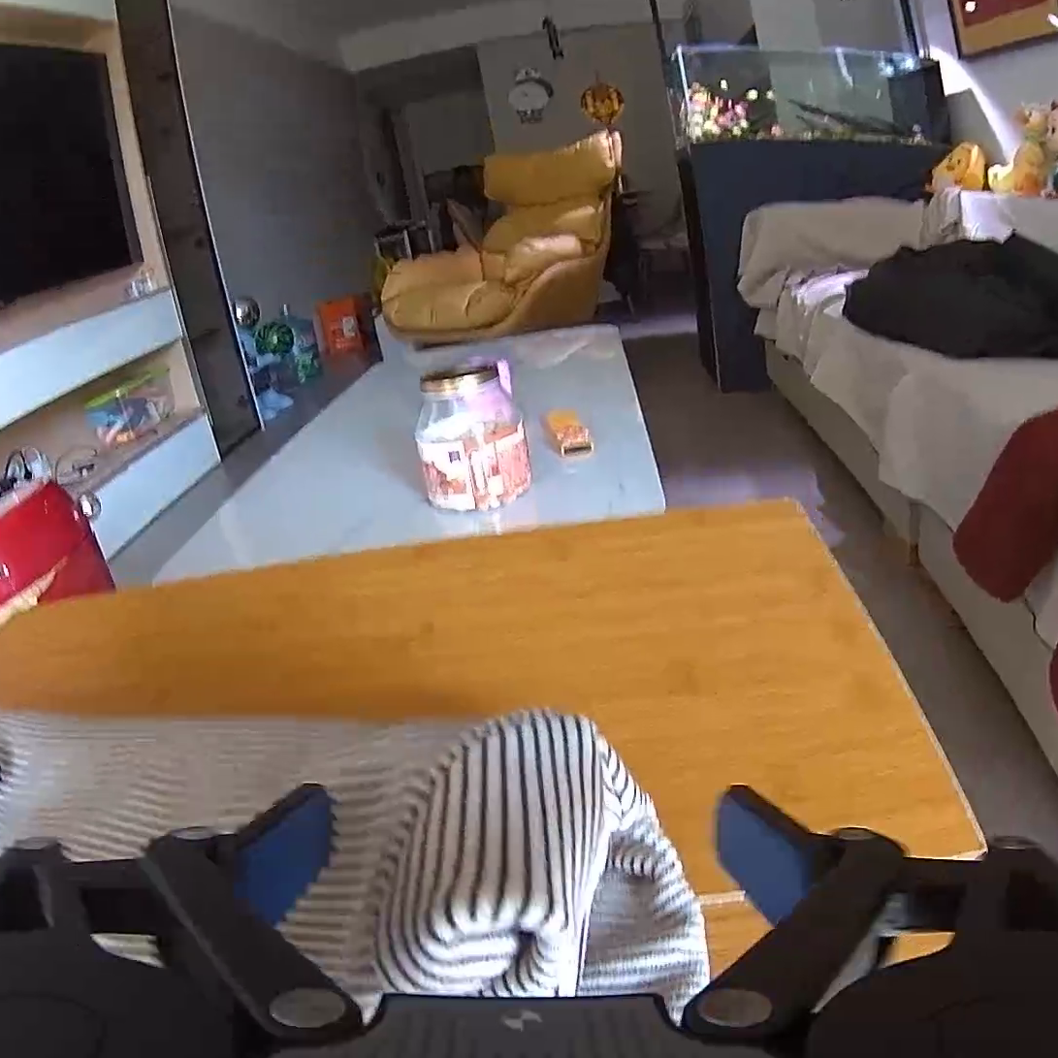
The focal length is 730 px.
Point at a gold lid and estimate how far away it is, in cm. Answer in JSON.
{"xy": [456, 380], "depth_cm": 72.0}
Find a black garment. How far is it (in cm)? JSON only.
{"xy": [1010, 297], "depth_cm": 92.0}
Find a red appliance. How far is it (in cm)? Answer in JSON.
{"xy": [30, 547], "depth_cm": 66.8}
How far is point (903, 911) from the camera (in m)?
0.07
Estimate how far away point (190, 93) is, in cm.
263.8
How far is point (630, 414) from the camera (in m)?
0.97
